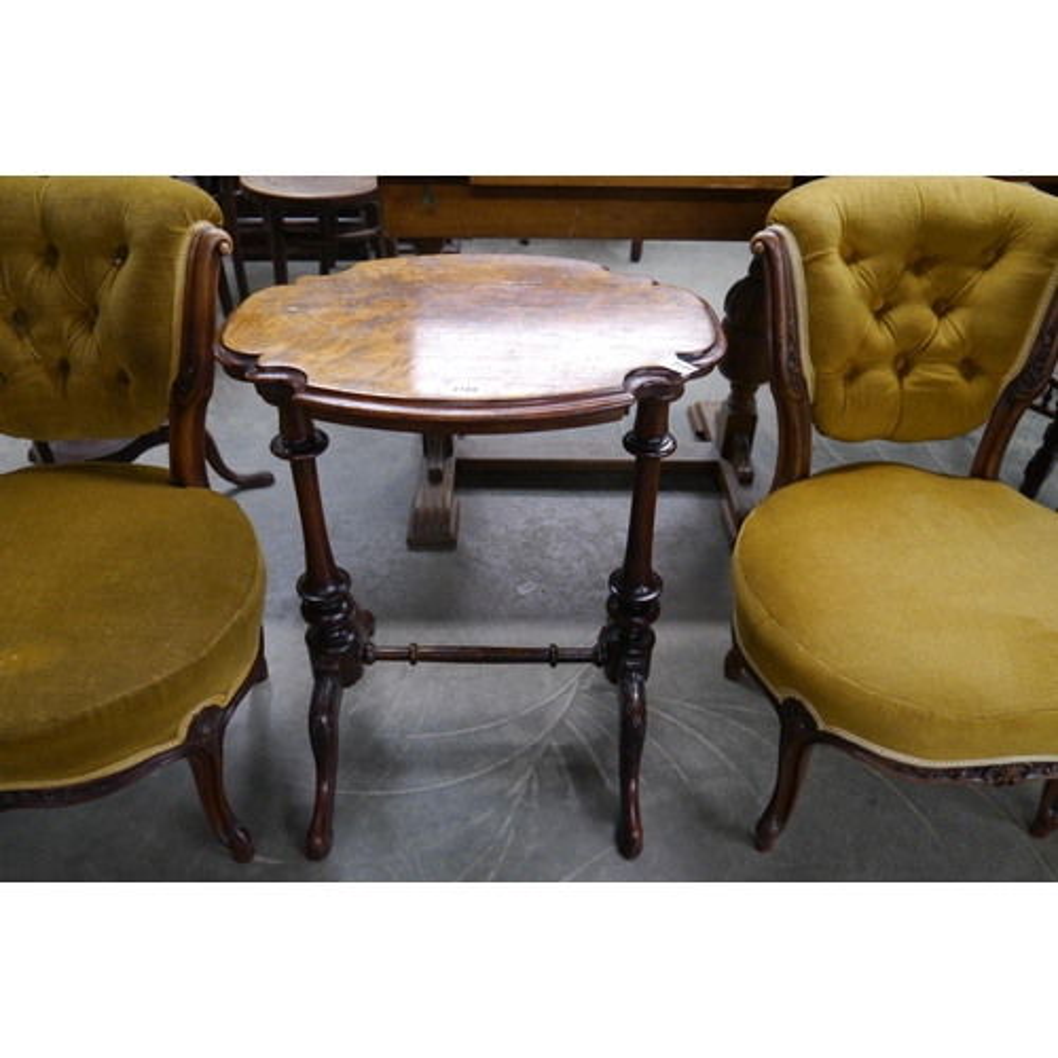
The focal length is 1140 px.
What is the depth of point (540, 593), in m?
2.11
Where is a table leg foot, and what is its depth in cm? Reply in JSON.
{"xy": [631, 760], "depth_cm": 166.6}
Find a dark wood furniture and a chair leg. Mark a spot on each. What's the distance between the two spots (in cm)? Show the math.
Dark wood furniture: at (472, 388), depth ≈ 134.3 cm
Chair leg: at (214, 781), depth ≈ 154.4 cm
Gap in the image plane ≈ 62.1 cm
Depth gap = 154.4 - 134.3 = 20.1 cm
Total distance = √(gap in the image plane² + depth gap²) = √(62.1² + 20.1²) = 65.3 cm
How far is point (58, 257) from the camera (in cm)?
161.5
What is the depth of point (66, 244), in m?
1.59
